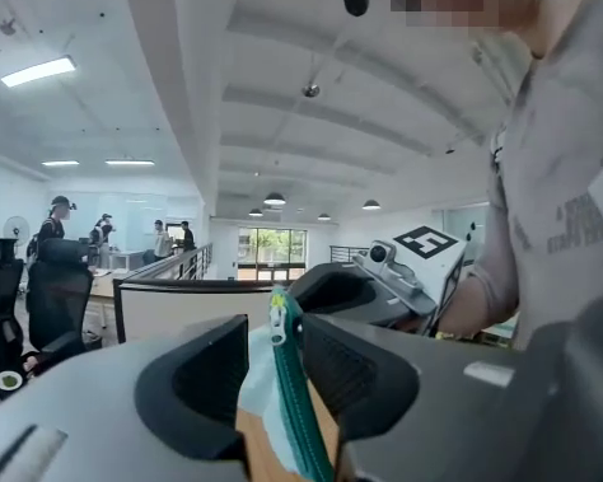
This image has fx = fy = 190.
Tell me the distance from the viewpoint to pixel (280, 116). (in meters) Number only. 3.557
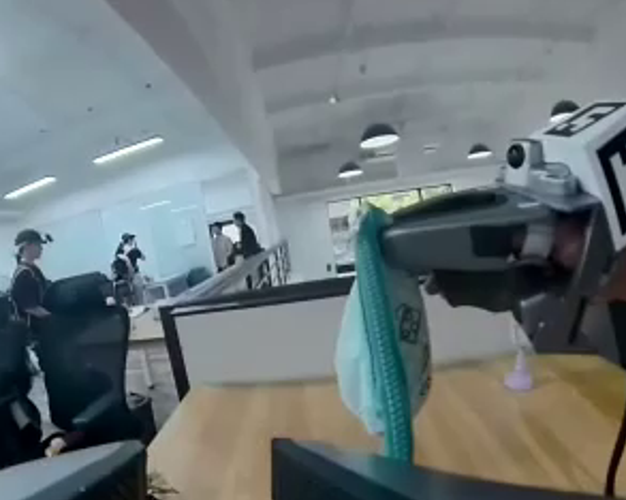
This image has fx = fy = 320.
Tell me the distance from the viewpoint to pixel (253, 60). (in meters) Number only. 4.428
